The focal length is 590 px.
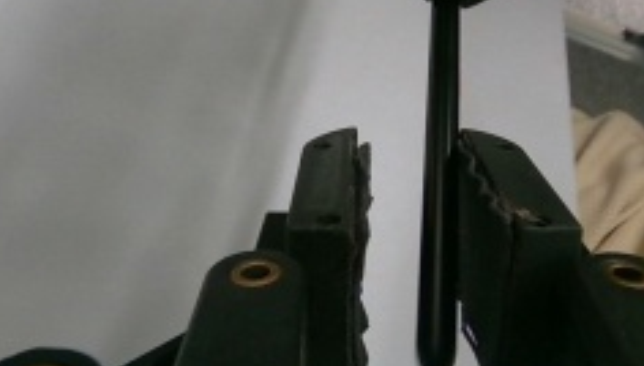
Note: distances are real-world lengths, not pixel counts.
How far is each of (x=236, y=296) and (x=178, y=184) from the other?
11.7cm

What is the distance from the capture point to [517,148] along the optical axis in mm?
96

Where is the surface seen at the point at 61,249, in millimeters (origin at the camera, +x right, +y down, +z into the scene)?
(-70, 18, 164)

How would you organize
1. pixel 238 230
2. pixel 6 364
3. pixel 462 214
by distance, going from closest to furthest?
pixel 6 364 < pixel 462 214 < pixel 238 230

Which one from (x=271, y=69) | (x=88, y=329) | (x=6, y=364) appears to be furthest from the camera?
(x=271, y=69)

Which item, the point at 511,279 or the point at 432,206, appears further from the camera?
the point at 432,206

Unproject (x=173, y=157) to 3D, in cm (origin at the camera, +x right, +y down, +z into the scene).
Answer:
(-4.6, -0.8, 18.6)

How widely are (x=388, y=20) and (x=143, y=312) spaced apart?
14.9 cm

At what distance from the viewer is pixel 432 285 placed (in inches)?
3.74

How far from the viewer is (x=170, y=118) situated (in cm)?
19.3

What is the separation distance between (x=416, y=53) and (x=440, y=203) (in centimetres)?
14.7

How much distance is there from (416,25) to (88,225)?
0.148 m

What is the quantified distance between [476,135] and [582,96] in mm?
1227

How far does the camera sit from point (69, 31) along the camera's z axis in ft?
0.666

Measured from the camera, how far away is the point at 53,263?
162 millimetres

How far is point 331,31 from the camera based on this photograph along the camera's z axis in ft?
0.754

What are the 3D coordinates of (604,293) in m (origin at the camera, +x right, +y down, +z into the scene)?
(0.033, 0.013, 0.067)

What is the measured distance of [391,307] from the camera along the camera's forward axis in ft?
0.576

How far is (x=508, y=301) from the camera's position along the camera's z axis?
77 mm

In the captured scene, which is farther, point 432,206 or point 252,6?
point 252,6

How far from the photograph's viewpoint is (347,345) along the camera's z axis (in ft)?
0.266

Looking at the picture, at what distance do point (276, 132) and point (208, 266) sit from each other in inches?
2.07

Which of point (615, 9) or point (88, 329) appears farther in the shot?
point (615, 9)
